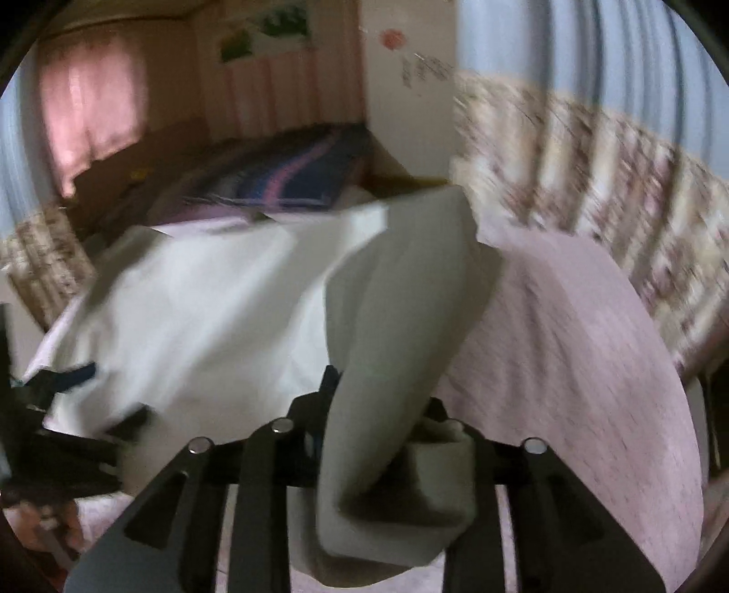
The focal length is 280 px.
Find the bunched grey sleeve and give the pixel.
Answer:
(401, 310)

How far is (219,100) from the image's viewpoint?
2.418m

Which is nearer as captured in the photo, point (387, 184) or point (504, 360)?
point (504, 360)

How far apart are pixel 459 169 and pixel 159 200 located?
6.036 feet

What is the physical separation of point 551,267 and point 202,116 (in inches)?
155.27

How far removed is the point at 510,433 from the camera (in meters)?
0.178

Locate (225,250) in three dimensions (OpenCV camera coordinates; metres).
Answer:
(-0.136, -0.049, 0.246)

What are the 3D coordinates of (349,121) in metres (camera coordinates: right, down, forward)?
(-0.178, -1.926, 2.587)

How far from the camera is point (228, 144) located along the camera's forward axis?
97.50 inches

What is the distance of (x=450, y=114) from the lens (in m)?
1.914

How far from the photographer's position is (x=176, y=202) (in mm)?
1338

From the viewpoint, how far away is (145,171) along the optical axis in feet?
6.057

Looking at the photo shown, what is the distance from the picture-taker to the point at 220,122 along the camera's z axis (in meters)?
2.627

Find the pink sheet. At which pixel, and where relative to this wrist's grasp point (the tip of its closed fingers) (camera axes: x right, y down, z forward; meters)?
[570, 342], offset (0.209, 0.007, 0.101)

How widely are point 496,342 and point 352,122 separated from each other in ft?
10.039

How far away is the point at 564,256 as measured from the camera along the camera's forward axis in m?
0.340

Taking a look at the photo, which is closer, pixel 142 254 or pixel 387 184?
pixel 142 254

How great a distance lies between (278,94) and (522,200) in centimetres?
317.8

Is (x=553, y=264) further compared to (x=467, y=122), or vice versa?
(x=467, y=122)
